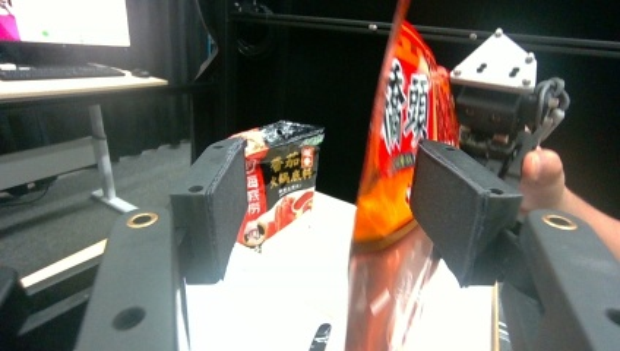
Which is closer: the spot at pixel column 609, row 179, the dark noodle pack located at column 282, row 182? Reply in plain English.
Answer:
Looking at the spot at pixel column 609, row 179 and the dark noodle pack located at column 282, row 182, what sits nearer the lens is the dark noodle pack located at column 282, row 182.
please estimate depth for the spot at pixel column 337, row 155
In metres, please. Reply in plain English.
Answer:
Looking through the camera, the spot at pixel column 337, row 155 is about 1.366 m away.
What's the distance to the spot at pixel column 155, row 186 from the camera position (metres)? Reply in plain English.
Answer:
In camera coordinates, the spot at pixel column 155, row 186 has a depth of 2.002 m.
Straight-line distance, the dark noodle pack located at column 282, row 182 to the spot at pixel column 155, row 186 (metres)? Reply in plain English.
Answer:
From the dark noodle pack located at column 282, row 182 to the spot at pixel column 155, row 186 it is 1.801 m.
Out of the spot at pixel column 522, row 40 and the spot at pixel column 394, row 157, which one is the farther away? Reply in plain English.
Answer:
Between the spot at pixel column 522, row 40 and the spot at pixel column 394, row 157, the more distant from the lens is the spot at pixel column 522, row 40.
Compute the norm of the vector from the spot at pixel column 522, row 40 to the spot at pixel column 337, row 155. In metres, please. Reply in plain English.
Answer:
From the spot at pixel column 522, row 40 to the spot at pixel column 337, row 155 it is 0.743 m.
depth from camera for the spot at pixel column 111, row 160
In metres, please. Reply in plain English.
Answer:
Measured from the camera, the spot at pixel column 111, row 160 is 2.243 m away.
